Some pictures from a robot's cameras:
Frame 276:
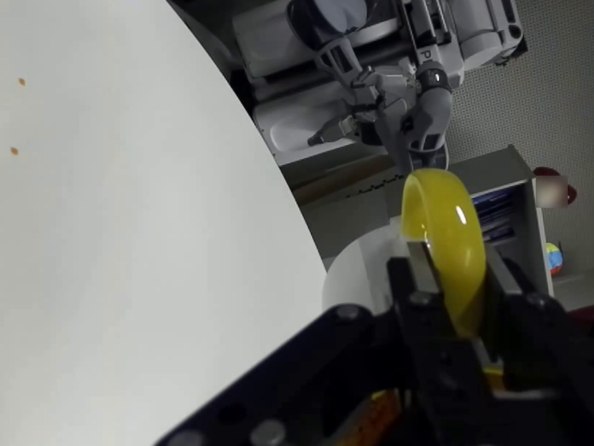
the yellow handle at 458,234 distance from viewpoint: 0.148 m.
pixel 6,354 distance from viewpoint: 0.258 m.
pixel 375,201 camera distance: 2.602 m.
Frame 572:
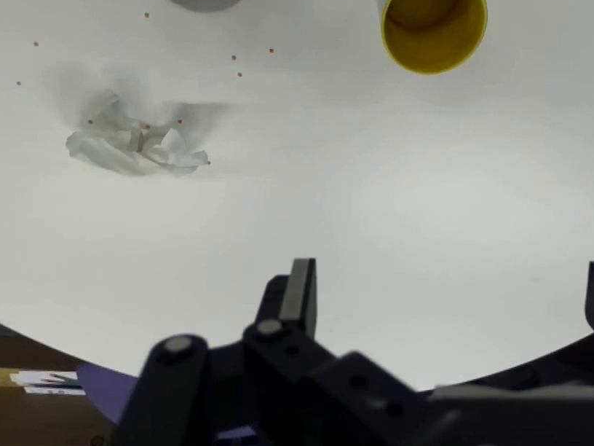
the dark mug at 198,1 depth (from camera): 0.385 m.
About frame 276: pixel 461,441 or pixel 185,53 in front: Pixel 461,441.
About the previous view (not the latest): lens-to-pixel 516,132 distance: 2.607 m.
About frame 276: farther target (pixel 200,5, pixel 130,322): Pixel 200,5.
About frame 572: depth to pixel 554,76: 0.491 m.
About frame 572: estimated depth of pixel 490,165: 0.572 m.
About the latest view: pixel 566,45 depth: 0.467 m.
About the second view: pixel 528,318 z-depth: 0.774 m.
